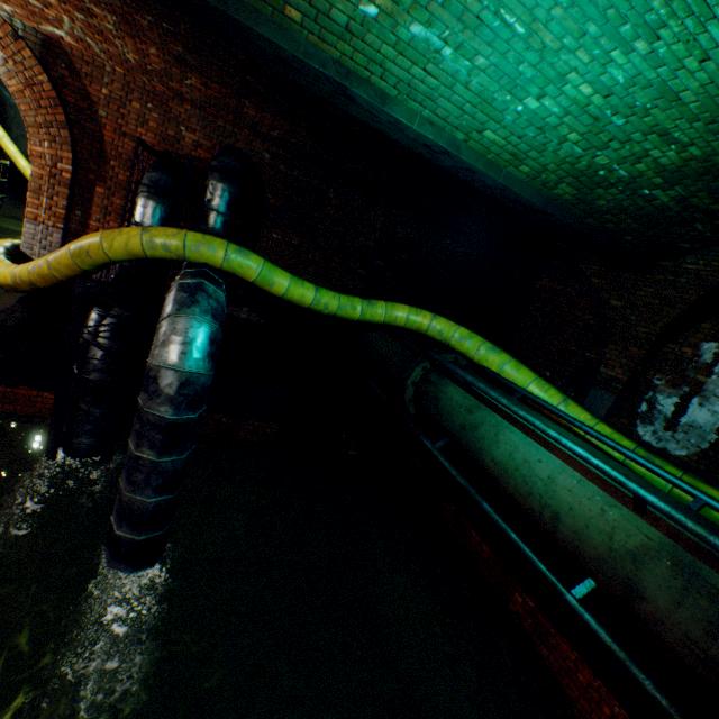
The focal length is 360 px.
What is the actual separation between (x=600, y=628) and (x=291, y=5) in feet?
17.6

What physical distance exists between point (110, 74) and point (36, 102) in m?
1.30

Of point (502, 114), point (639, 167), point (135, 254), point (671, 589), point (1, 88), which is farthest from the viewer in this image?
point (1, 88)

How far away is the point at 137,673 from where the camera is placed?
20.7ft

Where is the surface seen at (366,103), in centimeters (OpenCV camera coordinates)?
(7, -255, 358)

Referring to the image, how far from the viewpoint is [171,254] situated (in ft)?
15.5

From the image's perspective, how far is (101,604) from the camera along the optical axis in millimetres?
4117

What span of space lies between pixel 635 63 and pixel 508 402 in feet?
9.49

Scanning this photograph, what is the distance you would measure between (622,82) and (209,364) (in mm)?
4241

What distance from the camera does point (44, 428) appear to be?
19.5ft

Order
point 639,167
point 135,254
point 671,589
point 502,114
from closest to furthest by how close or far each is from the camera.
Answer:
point 671,589 → point 502,114 → point 639,167 → point 135,254

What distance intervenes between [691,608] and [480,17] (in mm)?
4242

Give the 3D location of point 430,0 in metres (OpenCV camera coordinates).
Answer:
(0.50, -2.51, 2.52)

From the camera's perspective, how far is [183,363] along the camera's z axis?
3.47 metres

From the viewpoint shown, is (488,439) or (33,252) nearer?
(488,439)

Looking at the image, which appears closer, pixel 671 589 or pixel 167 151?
pixel 671 589

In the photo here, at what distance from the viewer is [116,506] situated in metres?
3.96

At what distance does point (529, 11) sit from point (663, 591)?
13.2 feet

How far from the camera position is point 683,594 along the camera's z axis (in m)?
2.39

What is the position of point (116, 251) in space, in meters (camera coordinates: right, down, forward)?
(-3.11, -1.39, 4.59)

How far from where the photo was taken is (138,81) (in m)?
6.49

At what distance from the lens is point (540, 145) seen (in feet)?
12.1

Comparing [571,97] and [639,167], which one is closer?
[571,97]
